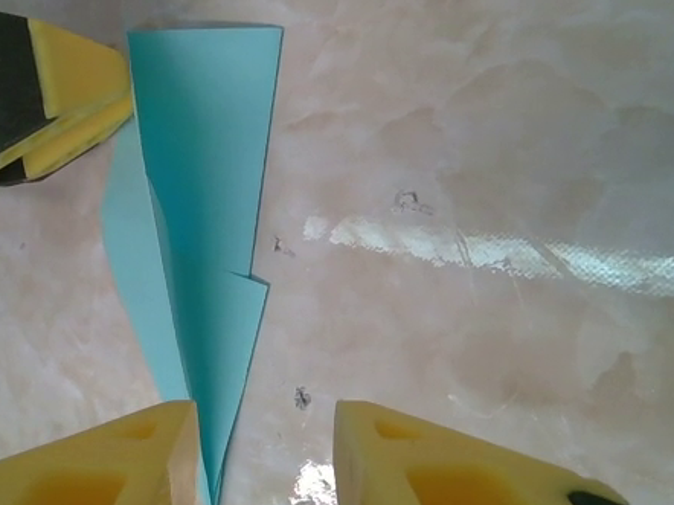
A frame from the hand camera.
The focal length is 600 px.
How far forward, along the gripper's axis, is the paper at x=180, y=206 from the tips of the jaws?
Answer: About 0.16 m, forward only.
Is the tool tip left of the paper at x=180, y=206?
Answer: no
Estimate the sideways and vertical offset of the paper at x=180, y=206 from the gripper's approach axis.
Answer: You'd move 0.04 m left and 0.04 m down.
